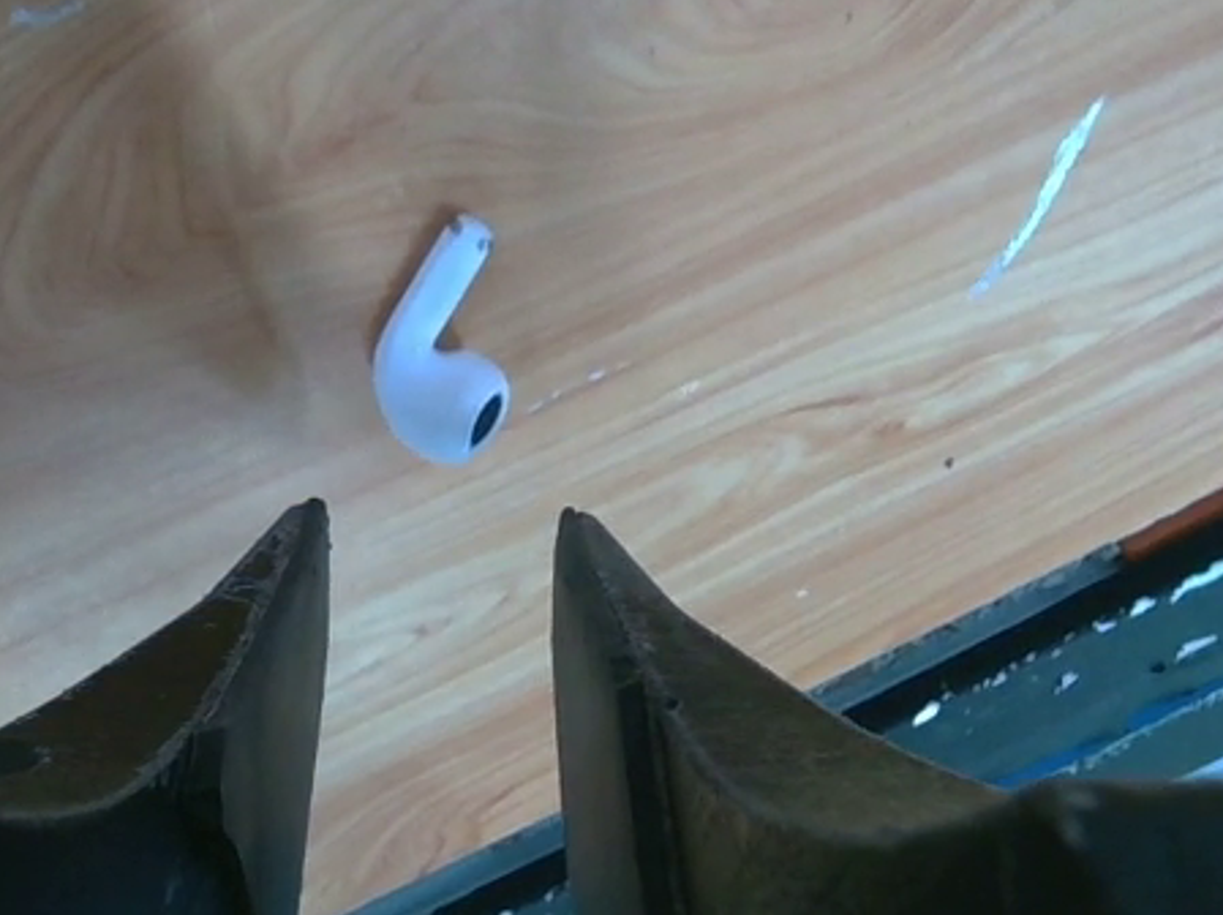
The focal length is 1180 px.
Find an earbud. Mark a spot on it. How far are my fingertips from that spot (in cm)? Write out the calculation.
Where the fingertips would meet: at (440, 536), depth ≈ 14.9 cm
Earbud: at (442, 388), depth ≈ 14.9 cm
Ahead = object depth - fingertip depth = 14.9 - 14.9 = 0.0 cm
Right of the fingertips ≈ 0.0 cm
Down from the fingertips ≈ -1.9 cm
Straight-line distance = sqrt(ahead^2 + right^2 + down^2) = sqrt(0.0^2 + 0.0^2 + (-1.9)^2) = 1.9 cm
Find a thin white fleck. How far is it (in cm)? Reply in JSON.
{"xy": [1077, 140], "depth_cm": 17.2}
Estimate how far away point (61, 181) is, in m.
0.127
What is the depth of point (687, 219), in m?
0.158
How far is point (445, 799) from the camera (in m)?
0.236
